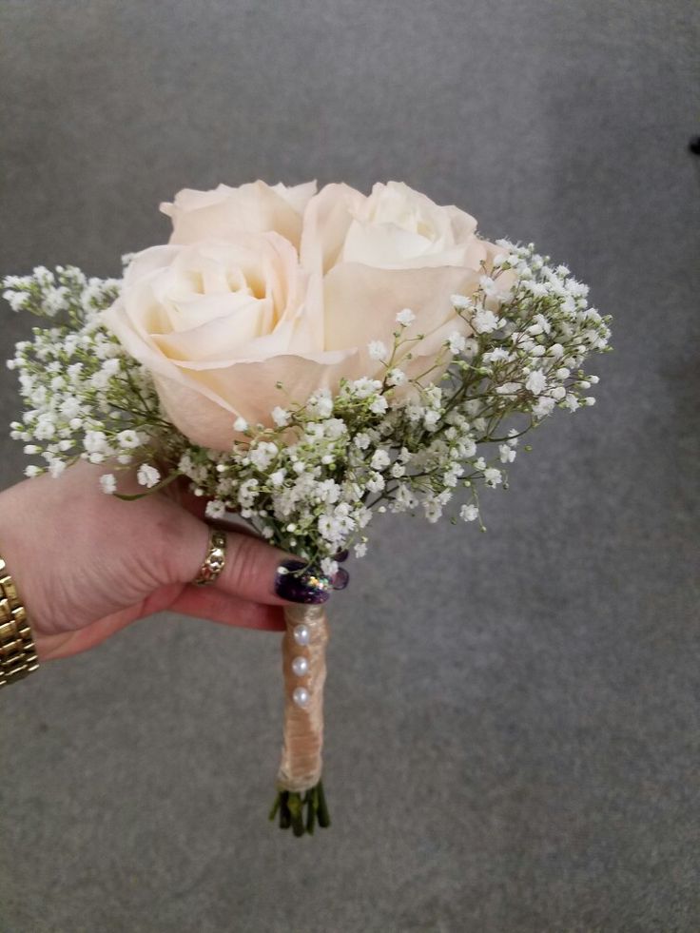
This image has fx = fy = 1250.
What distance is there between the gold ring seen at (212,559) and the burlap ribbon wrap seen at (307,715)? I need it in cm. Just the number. 7.5
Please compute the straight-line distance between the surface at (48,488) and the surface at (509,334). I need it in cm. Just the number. 16.6
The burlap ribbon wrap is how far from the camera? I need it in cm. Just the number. 46.5
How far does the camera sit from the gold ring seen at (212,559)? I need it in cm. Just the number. 43.3
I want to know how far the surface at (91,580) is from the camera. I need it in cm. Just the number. 42.9
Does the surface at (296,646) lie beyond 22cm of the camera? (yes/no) yes
